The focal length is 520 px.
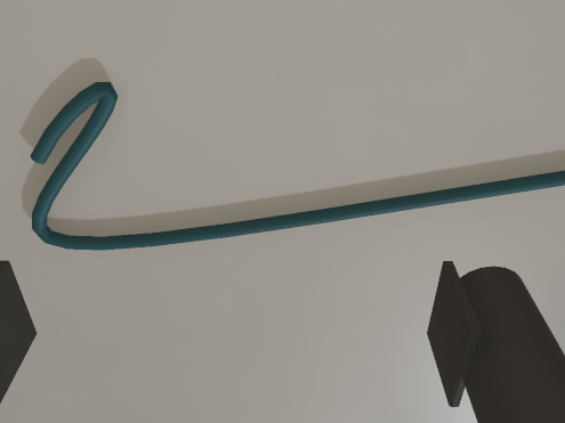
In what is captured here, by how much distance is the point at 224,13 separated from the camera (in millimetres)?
162

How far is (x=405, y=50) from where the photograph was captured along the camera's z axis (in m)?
0.167

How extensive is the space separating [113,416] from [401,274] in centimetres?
16.9

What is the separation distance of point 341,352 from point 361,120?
0.116 metres

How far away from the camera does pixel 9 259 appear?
0.705 ft

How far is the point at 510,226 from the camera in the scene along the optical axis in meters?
0.203

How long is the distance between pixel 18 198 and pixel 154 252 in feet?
0.178

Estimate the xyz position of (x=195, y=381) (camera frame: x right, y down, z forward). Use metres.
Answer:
(-0.043, 0.084, 0.255)

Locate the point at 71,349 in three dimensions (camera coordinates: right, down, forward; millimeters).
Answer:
(-99, 65, 244)

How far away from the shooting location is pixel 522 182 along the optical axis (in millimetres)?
187

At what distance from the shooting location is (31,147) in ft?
0.614

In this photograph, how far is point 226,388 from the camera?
258 mm

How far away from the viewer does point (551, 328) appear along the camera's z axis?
0.233 metres

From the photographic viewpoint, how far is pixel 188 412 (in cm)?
26.8

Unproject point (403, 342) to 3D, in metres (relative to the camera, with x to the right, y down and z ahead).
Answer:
(0.056, 0.061, 0.239)

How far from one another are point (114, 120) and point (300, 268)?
92 millimetres
